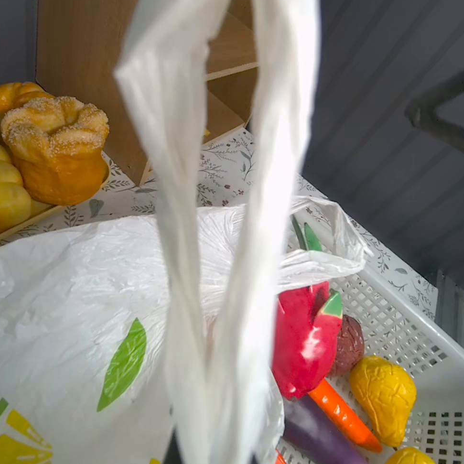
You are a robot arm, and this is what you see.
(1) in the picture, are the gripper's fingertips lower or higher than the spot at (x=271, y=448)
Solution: Higher.
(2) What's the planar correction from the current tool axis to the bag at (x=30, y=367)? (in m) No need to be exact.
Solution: Left 0.12 meters / down 0.10 meters.
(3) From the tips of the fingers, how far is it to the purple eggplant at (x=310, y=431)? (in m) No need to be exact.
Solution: About 0.30 meters.
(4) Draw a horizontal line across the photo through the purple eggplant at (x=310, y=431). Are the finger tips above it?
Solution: Yes.
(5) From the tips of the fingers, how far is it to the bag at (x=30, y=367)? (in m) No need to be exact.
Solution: About 0.18 meters.
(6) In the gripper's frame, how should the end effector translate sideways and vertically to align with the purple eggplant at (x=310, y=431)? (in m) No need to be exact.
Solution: Right 0.10 meters / down 0.25 meters.
